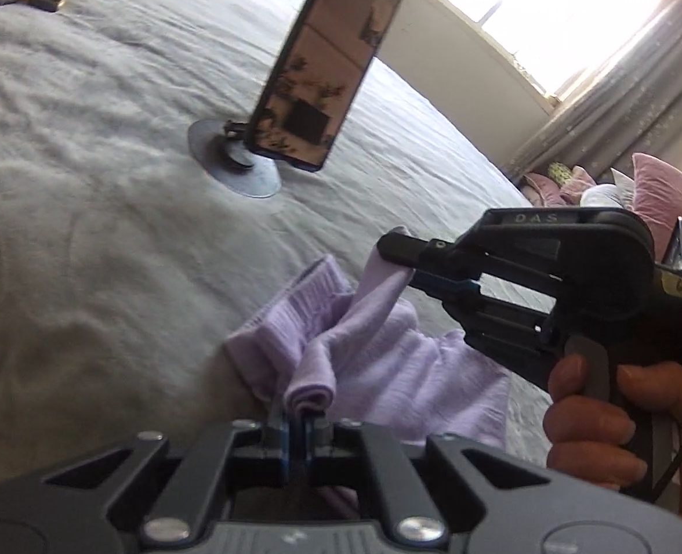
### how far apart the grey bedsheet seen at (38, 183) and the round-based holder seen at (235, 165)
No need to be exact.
7 inches

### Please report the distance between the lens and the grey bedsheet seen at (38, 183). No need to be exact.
7 inches

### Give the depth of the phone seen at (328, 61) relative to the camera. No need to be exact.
11 inches

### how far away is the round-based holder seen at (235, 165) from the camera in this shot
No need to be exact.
13 inches

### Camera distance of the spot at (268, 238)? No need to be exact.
11 inches

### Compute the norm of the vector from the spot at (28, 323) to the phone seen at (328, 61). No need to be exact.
10 inches

